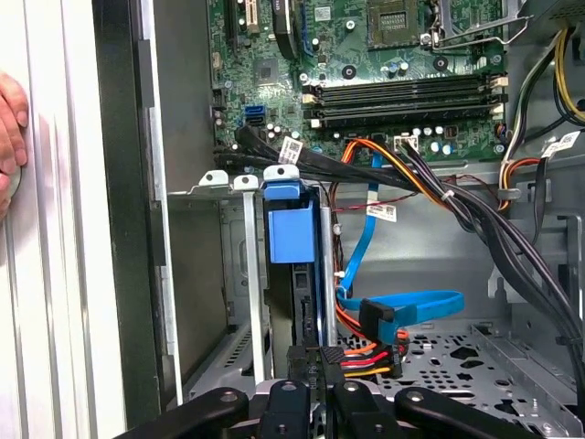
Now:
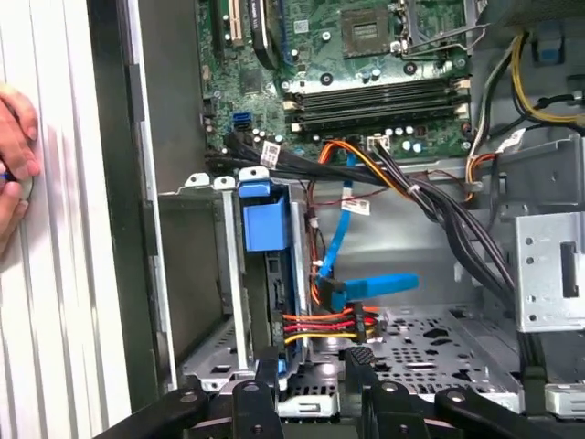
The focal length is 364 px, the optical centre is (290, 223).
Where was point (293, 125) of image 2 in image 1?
[313, 121]
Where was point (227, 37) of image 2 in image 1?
[241, 22]
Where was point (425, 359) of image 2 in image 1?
[459, 385]
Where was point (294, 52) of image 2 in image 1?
[315, 41]
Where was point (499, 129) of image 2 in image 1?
[534, 132]
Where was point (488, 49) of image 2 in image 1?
[526, 45]
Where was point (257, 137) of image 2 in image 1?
[271, 133]
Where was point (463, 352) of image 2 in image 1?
[501, 378]
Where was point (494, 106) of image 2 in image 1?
[530, 107]
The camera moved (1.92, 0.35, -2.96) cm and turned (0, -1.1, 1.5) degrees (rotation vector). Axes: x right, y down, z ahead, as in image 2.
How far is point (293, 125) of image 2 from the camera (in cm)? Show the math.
Match in image 1: (313, 121)
Lens distortion: small
With the camera's turn undone = (313, 121) rotated by (0, 1.1, -1.5) degrees = (317, 120)
Disparity in x = 317 - 293 = 24 px
Pixels from centre = 317 - 290 = 27 px
Depth = (focal length * move right - pixels from centre * move ahead) / disparity = (364 * 1.92 - 27 * (-2.96)) / 24 = (698.88 - (-79.92)) / 24 = 778.8 / 24 = 32.4 cm
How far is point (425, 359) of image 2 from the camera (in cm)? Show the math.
Match in image 1: (459, 385)
Lens distortion: small
With the camera's turn undone = (459, 385) rotated by (0, 1.1, -1.5) degrees = (472, 382)
Disparity in x = 472 - 425 = 47 px
Pixels from centre = 472 - 290 = 182 px
Depth = (focal length * move right - pixels from centre * move ahead) / disparity = (364 * 1.92 - 182 * (-2.96)) / 47 = (698.88 - (-538.72)) / 47 = 1237.6 / 47 = 26.3 cm
